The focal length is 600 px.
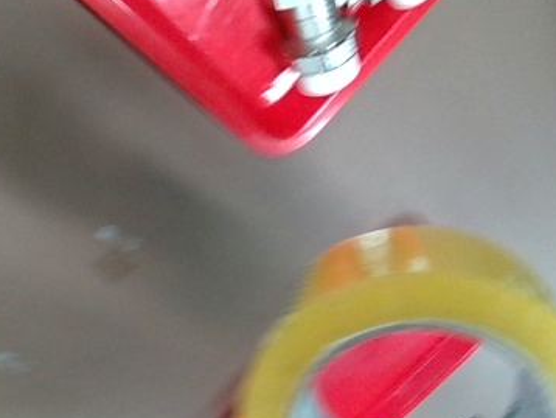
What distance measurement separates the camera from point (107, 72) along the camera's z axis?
0.366m

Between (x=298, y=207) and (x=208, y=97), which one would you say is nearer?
(x=208, y=97)

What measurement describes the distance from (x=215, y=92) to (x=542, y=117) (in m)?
0.383

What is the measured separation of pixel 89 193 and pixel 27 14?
121 mm

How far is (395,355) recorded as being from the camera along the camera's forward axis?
2.293 feet

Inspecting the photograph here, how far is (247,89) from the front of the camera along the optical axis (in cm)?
42.2

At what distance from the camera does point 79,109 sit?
1.210 ft

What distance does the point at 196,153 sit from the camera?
1.412 ft

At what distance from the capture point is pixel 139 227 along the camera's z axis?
0.439 meters

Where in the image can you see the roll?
[434, 387]

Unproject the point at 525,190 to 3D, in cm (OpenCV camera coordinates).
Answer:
(27.1, -1.9, 68.5)

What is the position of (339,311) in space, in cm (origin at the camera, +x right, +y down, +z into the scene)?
(2.4, 4.0, 23.4)

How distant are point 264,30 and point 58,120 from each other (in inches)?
5.70

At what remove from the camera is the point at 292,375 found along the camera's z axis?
0.246m

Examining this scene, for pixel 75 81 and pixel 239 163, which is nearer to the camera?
pixel 75 81

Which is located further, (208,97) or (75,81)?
(208,97)

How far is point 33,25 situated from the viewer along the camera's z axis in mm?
330

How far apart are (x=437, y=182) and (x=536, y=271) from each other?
31.0 centimetres
